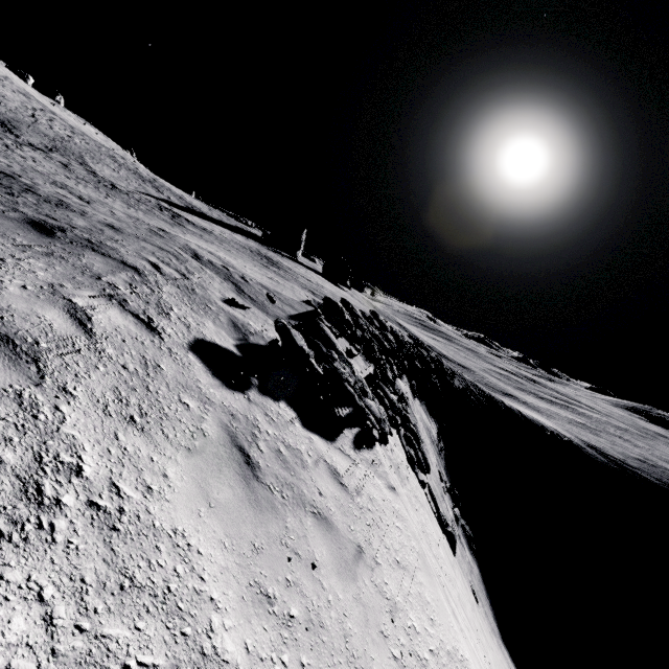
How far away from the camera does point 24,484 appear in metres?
2.08

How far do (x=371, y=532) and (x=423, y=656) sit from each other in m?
1.50

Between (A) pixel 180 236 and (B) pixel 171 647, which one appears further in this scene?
(A) pixel 180 236

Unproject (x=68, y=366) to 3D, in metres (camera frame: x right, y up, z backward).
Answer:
(-2.49, -0.30, -3.12)

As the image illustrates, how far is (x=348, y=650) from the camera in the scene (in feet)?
10.8

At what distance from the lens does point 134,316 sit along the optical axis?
4.81 meters

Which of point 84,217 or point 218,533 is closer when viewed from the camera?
point 218,533

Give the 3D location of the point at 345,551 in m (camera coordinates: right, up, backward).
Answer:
(0.14, -2.84, -4.38)

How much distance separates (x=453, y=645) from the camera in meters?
4.62

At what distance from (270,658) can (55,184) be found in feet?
63.0

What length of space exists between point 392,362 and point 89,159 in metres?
36.7

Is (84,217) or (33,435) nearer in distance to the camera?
(33,435)

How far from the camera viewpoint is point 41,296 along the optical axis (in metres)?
3.72

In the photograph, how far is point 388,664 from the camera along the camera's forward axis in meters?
3.54

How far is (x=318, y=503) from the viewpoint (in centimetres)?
471

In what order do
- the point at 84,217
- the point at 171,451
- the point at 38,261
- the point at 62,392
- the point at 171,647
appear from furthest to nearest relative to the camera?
the point at 84,217 → the point at 38,261 → the point at 171,451 → the point at 62,392 → the point at 171,647

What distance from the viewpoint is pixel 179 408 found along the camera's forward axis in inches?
159

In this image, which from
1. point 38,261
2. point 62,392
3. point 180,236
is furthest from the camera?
point 180,236

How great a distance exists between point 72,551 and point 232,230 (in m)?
48.8

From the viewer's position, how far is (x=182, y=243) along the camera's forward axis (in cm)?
1448

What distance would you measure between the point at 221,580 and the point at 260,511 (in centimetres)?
101

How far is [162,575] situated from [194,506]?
0.78m

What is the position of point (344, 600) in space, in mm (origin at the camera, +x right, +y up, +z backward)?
(111, -2973, -3738)
